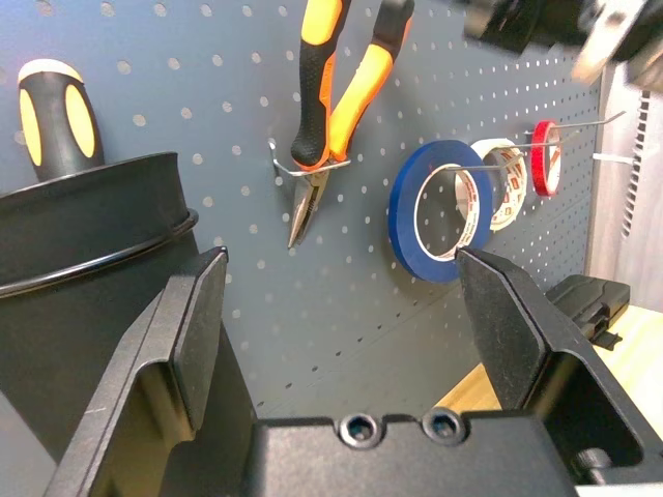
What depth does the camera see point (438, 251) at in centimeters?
40.2 centimetres

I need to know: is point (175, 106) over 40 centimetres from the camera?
No

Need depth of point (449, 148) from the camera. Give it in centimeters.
34.9 centimetres

